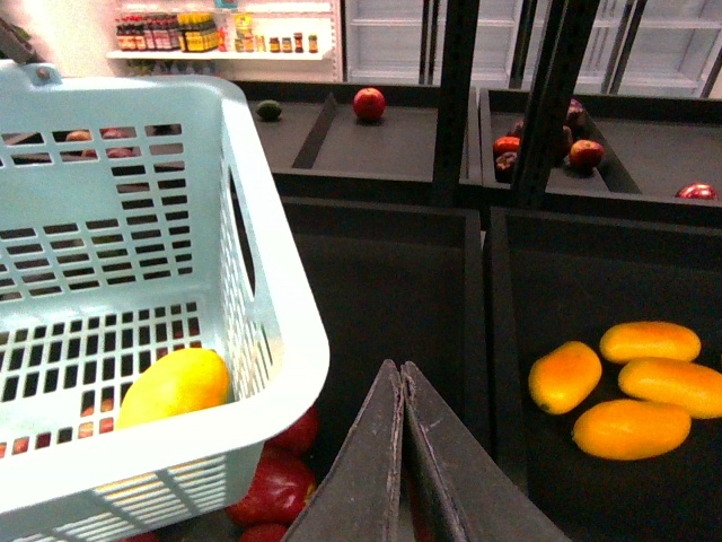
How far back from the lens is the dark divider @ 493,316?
59.5 centimetres
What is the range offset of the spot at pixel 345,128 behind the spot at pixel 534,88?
61.6 centimetres
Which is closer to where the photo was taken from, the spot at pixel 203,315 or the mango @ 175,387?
the mango @ 175,387
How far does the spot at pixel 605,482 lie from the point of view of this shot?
46.8 centimetres
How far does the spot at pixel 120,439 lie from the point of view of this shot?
13.8 centimetres
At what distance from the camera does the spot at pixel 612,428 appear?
47.2 centimetres
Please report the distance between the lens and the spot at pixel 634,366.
54.6 centimetres
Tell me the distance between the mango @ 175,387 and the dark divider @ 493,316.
42.4 centimetres
